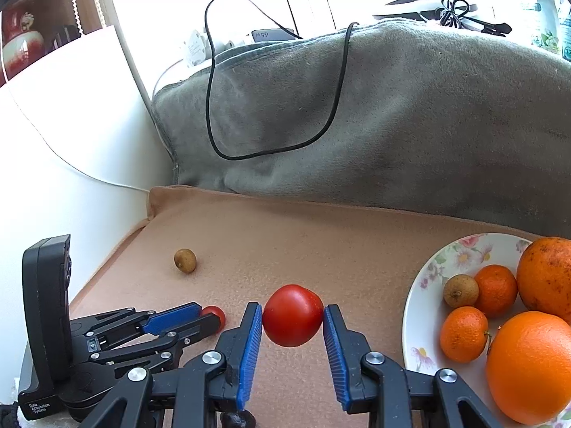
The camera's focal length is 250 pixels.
1. If a robot that mixes up left and right were told to grab the one on the right in this view, which of the larger tomato near (x=293, y=310) or the brown fruit near (x=461, y=289) would it grab?
a: the larger tomato b: the brown fruit
a
2. If you subtract the horizontal image position of the brown fruit near (x=461, y=289) from that of the larger tomato near (x=293, y=310), measured from the left edge, is the result positive?
a: yes b: no
b
3. If the floral white plate near (x=468, y=254) were knocked straight sideways toward the farther of the photo's left and right edges, which edge would it head for, left or right?
a: right b: left
b
